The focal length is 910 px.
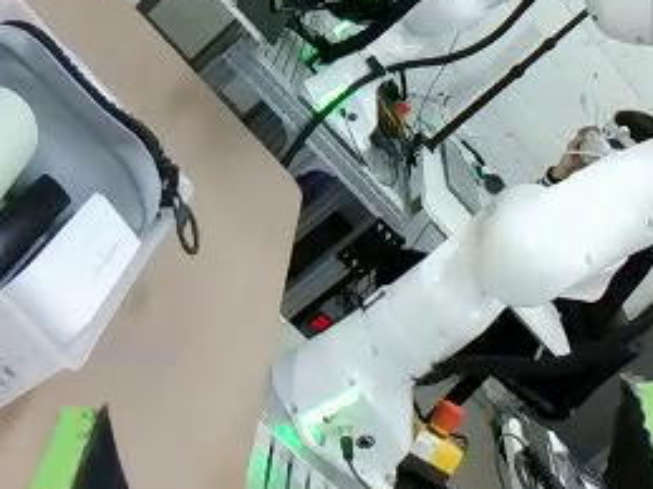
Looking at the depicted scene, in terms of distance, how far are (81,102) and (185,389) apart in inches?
8.97

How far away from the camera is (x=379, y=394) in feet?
3.40

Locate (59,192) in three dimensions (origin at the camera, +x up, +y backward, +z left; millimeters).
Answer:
(32, -578, 174)

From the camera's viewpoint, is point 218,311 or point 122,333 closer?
point 122,333

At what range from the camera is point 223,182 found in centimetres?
98.2

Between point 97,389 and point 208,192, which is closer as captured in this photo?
point 97,389

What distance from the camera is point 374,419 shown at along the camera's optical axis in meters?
1.05

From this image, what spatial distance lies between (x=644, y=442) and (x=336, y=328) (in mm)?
920

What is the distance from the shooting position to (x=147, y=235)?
64.3 cm

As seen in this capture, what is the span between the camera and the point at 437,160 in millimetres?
2399

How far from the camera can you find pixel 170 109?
995mm

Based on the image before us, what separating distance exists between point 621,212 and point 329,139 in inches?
41.00

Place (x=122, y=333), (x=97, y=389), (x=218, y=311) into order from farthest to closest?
(x=218, y=311) > (x=122, y=333) > (x=97, y=389)

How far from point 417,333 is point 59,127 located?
51.6 centimetres

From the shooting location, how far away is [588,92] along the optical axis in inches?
132.30

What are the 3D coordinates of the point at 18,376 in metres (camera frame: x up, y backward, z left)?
(-0.076, -0.484, 0.169)

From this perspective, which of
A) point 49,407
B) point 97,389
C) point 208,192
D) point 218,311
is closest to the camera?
point 49,407

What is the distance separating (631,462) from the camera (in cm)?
13.8

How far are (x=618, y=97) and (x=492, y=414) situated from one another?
235.8 centimetres

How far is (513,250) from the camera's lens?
94.8 cm

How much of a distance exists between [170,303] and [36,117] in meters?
0.20

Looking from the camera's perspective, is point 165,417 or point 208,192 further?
point 208,192

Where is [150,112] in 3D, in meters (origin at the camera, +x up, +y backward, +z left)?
(0.137, -0.939, 0.185)
